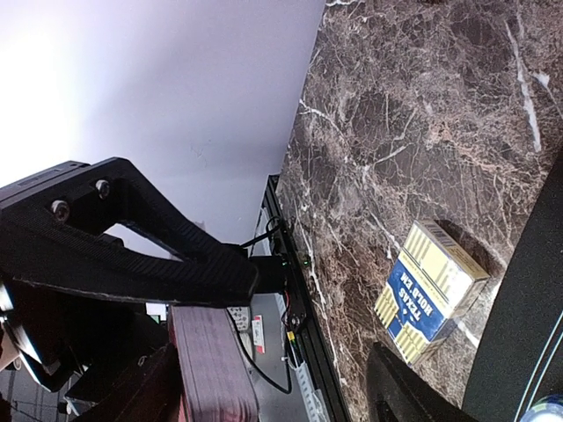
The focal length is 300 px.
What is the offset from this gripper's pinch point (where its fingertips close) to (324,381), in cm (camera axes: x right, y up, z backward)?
(6.8, -17.8, -26.6)

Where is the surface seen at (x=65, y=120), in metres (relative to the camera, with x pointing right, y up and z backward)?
(-0.377, 0.166, -0.440)

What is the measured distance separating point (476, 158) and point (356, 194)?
0.502 feet

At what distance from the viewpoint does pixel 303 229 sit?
44.6 cm

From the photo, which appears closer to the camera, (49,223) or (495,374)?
(49,223)

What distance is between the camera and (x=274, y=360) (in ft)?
1.84

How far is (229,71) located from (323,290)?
1.209ft

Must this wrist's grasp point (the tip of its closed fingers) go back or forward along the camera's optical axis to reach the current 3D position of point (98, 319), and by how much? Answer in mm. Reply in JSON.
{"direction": "forward", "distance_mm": 30}

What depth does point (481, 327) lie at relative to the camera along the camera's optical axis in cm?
15.2

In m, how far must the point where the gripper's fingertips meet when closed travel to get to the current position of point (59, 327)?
0.09

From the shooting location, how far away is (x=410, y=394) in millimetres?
61

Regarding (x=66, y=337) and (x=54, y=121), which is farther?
(x=54, y=121)

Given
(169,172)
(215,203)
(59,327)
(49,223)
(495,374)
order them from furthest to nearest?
(215,203)
(169,172)
(495,374)
(59,327)
(49,223)

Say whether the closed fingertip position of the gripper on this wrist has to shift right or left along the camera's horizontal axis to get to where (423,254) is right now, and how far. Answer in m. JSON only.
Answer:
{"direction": "right", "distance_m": 0.102}

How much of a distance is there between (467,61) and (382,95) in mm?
105

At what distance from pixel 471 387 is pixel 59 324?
0.23 m

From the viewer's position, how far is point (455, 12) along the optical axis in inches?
6.32

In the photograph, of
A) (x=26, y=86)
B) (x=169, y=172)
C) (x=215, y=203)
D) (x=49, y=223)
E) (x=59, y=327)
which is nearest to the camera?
(x=49, y=223)

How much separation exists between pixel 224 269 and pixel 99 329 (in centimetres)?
9.3

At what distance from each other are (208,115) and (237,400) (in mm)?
510

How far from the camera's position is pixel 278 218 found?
0.54 m

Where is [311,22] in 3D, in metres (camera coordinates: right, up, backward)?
(0.063, 0.309, -0.424)

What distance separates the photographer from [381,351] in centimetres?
8.5

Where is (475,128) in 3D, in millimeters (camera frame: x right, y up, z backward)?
(132, 54, -162)

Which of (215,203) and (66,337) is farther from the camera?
(215,203)

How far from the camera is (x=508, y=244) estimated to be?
0.457 feet

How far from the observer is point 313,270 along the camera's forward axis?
410 millimetres
